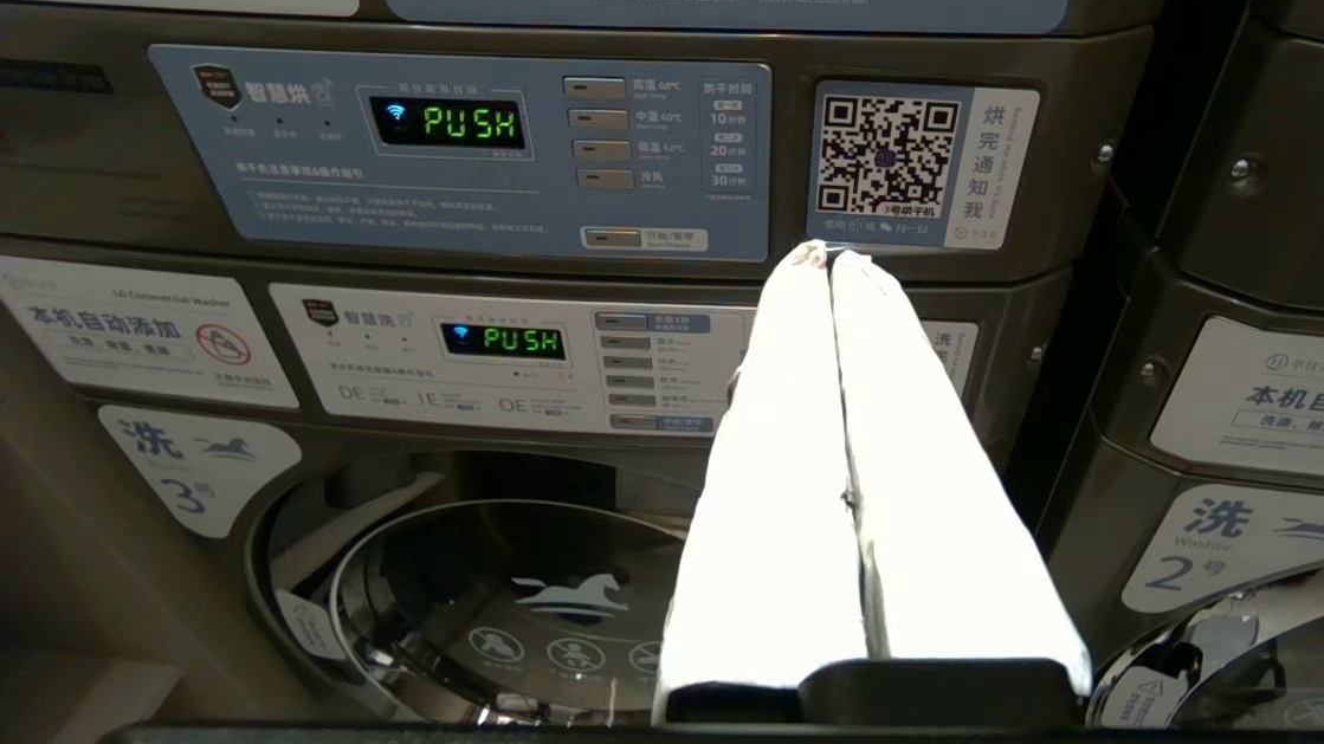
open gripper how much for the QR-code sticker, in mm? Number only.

62

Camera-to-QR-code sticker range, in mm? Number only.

358

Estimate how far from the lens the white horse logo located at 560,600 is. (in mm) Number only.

657

